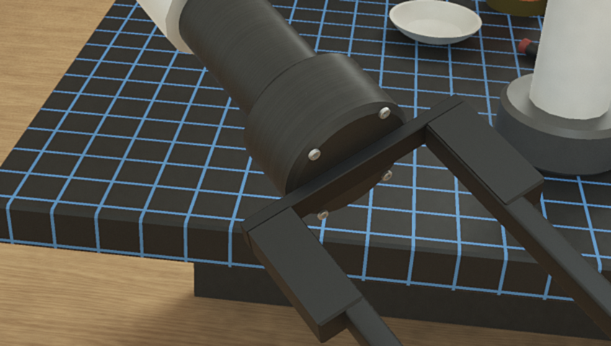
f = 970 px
the bowl near 434,21 camera range:
84 centimetres
the point at 191,256 camera range:
59 centimetres
the point at 562,264 camera range:
36 centimetres
the point at 340,3 camera range:
87 centimetres
the point at 248,117 camera range:
40 centimetres
the point at 274,285 camera range:
148 centimetres
